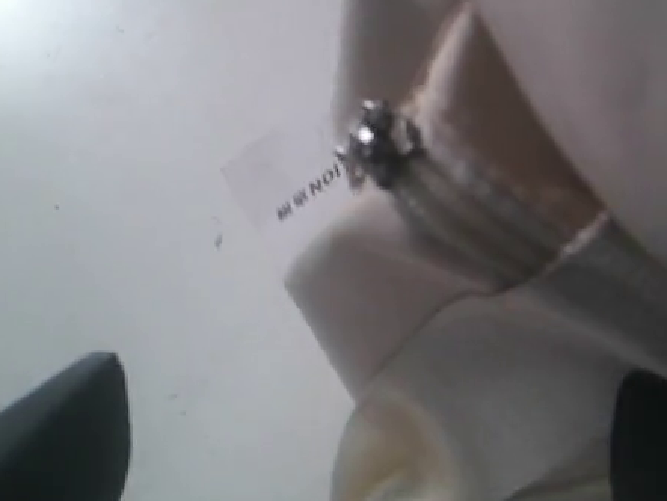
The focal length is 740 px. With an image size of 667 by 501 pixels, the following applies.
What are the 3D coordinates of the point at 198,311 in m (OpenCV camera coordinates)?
(-0.050, 0.023, 0.284)

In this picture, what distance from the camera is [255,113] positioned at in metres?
0.30

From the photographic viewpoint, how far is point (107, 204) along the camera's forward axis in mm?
318

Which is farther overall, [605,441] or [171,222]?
[171,222]

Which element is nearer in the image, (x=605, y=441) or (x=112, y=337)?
(x=605, y=441)

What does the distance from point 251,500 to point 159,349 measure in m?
0.07

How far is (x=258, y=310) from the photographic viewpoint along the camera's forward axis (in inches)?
10.78

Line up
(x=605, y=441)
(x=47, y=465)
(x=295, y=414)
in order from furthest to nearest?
(x=295, y=414)
(x=605, y=441)
(x=47, y=465)

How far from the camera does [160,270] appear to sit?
0.974 feet

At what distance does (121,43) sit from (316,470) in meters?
0.21

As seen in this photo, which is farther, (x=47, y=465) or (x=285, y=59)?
(x=285, y=59)

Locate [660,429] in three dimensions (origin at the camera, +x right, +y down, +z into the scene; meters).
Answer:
(0.045, 0.025, 0.102)

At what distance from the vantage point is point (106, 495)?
114mm

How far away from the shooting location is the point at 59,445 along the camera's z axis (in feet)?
0.32

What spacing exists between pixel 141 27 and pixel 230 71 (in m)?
0.06

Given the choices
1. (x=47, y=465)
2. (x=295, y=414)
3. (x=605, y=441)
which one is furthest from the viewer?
(x=295, y=414)

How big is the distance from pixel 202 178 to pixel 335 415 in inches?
4.45

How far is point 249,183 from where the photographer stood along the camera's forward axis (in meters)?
0.29

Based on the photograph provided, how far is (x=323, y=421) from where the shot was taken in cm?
25.1

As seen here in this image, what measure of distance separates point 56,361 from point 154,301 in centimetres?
4.7

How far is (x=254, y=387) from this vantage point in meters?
0.27

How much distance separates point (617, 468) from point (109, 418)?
78mm

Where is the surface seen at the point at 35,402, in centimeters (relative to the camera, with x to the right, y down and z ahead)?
(-3.9, 2.0, 10.1)
